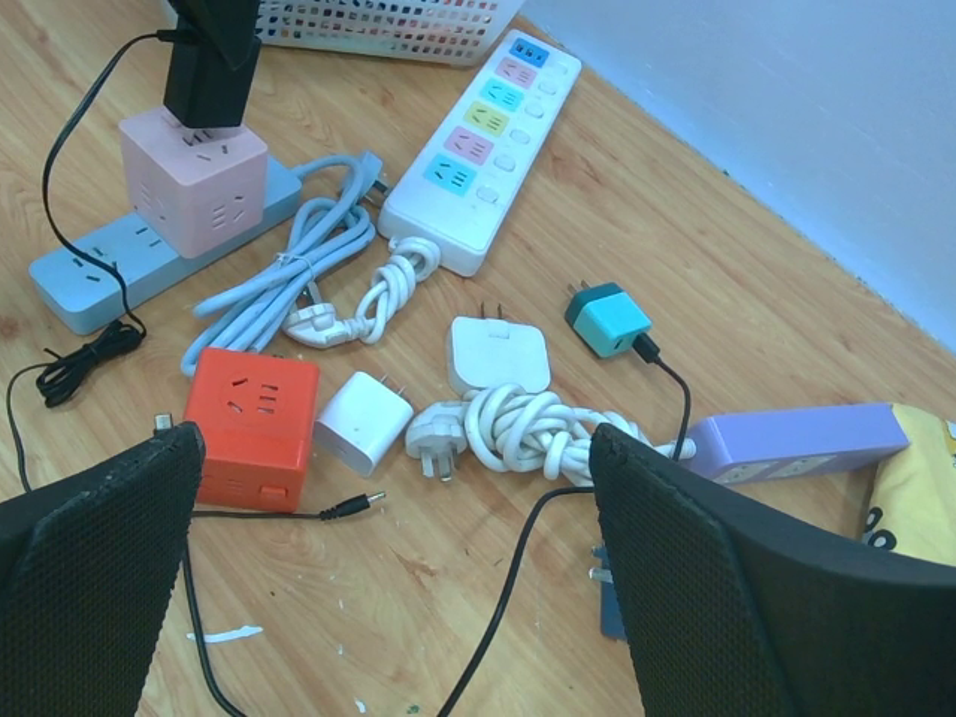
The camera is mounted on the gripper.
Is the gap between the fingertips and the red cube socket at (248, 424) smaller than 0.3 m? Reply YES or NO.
YES
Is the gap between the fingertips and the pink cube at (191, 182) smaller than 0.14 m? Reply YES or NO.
NO
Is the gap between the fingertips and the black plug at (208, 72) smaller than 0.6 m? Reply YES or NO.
YES
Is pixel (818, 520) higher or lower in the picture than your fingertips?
lower
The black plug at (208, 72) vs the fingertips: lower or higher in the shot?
higher
